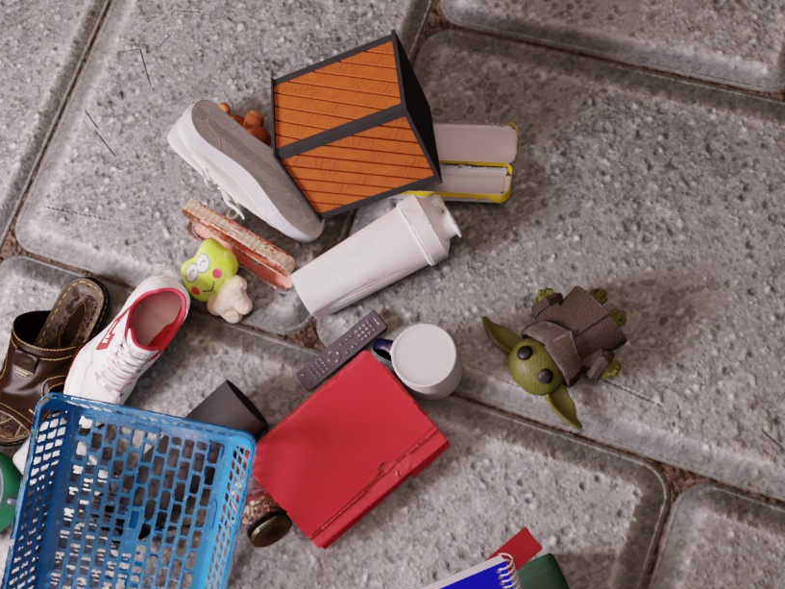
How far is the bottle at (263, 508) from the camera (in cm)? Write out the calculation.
Opposite edges: (250, 482), (291, 527)
Physical span across the line of sight ≈ 7.8 cm
Span in pixels = √((291 − 250)² + (527 − 482)²) = 61 px
Focal length ≈ 880 px
Distance from the camera = focal length × physical span ÷ span in pixels = 880 × 7.8 ÷ 61 = 112.5 cm
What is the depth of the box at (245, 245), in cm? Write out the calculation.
Opposite edges: (182, 209), (290, 276)
Physical span across the line of sight ≈ 17.5 cm
Span in pixels = √((290 − 182)² + (276 − 209)²) = 127 px
Distance from the camera = focal length × physical span ÷ span in pixels = 880 × 17.5 ÷ 127 = 121.3 cm
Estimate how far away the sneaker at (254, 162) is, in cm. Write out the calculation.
Opposite edges: (185, 110), (312, 241)
Physical span across the line of sight ≈ 24.5 cm
Span in pixels = √((312 − 185)² + (241 − 110)²) = 182 px
Distance from the camera = focal length × physical span ÷ span in pixels = 880 × 24.5 ÷ 182 = 118.5 cm
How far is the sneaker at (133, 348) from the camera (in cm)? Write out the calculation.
Opposite edges: (173, 278), (81, 398)
Physical span across the line of sight ≈ 20.1 cm
Span in pixels = √((173 − 81)² + (398 − 278)²) = 151 px
Distance from the camera = focal length × physical span ÷ span in pixels = 880 × 20.1 ÷ 151 = 117.1 cm
